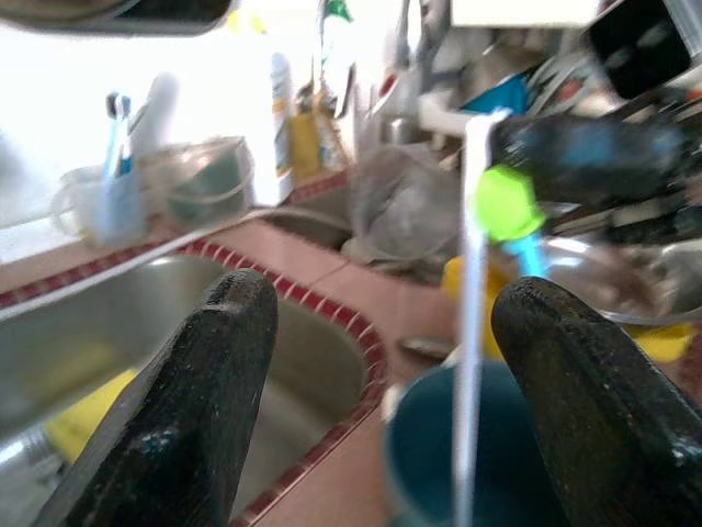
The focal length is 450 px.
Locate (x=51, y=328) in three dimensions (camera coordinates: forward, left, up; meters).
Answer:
(0.413, 0.287, -0.065)

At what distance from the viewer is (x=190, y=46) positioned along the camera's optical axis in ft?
1.74

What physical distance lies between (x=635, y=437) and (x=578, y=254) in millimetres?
292

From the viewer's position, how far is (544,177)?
15.3 centimetres

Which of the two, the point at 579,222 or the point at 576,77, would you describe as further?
the point at 576,77

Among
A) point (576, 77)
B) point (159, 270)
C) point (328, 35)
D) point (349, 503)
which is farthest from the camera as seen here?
point (576, 77)

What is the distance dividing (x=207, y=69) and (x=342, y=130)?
22.7cm

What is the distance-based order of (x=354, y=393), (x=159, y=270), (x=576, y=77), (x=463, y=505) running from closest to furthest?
(x=463, y=505) → (x=354, y=393) → (x=159, y=270) → (x=576, y=77)

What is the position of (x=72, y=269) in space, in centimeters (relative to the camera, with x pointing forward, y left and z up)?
(44.0, 28.3, -1.0)

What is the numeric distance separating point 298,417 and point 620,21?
0.41 metres

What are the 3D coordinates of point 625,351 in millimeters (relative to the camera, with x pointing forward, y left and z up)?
(67, -42, -14)

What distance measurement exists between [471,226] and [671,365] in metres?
0.26

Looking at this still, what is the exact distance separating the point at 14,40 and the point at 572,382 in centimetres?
53.0

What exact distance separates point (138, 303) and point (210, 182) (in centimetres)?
15.0

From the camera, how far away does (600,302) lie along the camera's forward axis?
282 mm

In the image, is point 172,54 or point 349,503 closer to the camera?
point 349,503

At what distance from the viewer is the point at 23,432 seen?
0.42 metres

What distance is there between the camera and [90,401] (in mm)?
449

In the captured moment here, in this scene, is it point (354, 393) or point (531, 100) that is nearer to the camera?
point (354, 393)

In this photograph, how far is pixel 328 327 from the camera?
381 millimetres

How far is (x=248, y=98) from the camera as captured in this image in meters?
0.52

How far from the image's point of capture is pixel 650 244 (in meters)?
0.18

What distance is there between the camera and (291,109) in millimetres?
676
